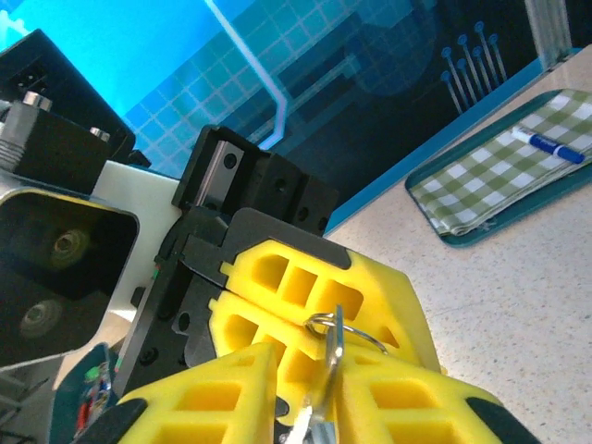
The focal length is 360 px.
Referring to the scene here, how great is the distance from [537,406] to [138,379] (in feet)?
1.31

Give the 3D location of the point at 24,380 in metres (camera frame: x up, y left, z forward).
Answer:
(-1.362, 2.397, 3.150)

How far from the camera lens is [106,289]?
0.330 feet

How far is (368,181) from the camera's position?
793mm

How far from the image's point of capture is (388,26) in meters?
0.64

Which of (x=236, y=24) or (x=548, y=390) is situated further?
(x=236, y=24)

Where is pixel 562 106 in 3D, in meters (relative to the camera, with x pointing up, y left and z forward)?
(0.194, -0.433, 0.584)

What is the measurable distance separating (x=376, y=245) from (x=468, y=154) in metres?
0.23

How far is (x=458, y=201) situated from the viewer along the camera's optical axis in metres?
0.58

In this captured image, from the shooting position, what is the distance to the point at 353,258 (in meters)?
0.10

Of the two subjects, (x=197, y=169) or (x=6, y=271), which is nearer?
(x=6, y=271)

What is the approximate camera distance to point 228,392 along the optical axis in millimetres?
72

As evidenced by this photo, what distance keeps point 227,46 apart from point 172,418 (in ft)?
2.08

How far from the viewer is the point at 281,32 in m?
0.60

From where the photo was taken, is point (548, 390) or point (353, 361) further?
point (548, 390)

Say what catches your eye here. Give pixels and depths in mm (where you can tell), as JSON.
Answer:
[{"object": "teal tray", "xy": [460, 240], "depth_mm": 536}, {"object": "blue-and-white marker", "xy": [546, 145], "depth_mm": 539}, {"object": "key", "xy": [334, 348], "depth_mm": 80}, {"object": "keyring", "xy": [363, 335]}]

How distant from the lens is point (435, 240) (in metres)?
0.57

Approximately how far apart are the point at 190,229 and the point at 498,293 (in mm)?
454
